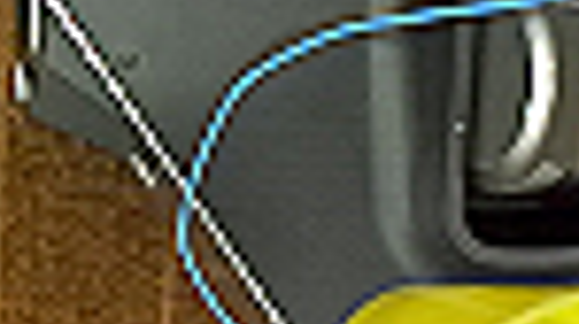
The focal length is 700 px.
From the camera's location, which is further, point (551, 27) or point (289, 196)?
point (289, 196)

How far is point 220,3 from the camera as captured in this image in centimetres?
37.4

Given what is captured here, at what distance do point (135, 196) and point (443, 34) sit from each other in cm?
42.1

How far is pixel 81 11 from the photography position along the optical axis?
36.0cm

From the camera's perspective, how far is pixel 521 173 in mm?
360

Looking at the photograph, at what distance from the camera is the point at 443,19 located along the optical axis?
367mm

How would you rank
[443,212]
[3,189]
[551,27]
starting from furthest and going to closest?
[3,189] > [443,212] > [551,27]

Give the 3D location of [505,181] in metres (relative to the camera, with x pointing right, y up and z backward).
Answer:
(0.110, -0.010, -0.367)

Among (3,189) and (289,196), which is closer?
(289,196)

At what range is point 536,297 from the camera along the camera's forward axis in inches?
6.49

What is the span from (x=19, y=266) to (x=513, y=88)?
523mm

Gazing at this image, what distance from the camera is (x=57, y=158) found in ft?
2.198

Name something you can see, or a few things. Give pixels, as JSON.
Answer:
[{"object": "thin blue cable", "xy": [366, 27]}]

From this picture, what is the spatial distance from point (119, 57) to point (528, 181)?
221 millimetres

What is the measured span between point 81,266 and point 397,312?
1.871 feet

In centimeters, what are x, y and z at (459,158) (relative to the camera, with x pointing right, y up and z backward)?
(9.0, 0.2, -38.1)

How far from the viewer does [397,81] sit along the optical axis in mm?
386

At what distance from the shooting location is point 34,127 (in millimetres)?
659
